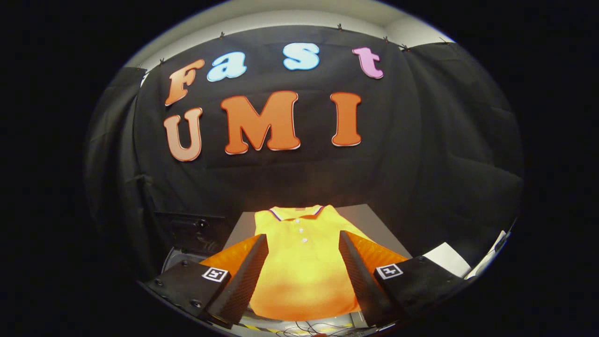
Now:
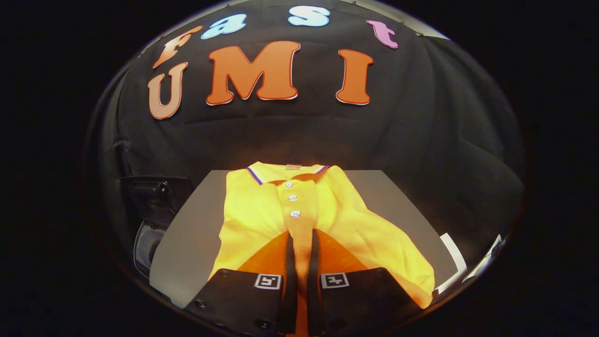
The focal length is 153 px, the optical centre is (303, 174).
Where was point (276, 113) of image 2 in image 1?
[285, 161]
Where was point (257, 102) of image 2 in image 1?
[268, 152]
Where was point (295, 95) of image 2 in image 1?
[299, 145]
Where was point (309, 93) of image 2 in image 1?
[309, 141]
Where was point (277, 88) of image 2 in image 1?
[283, 140]
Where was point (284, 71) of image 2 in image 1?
[288, 123]
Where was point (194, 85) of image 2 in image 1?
[212, 133]
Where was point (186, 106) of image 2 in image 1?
[206, 152]
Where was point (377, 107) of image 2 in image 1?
[368, 145]
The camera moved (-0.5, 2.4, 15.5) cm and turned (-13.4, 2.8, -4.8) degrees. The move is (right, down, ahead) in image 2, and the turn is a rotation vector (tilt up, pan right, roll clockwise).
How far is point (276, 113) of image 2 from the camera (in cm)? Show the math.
In image 1: (285, 161)
Lens distortion: too large to triangulate
Depth by eye ≈ 60.3 cm
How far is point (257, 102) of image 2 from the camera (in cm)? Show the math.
In image 1: (268, 152)
Lens distortion: too large to triangulate
Depth by eye ≈ 56.0 cm
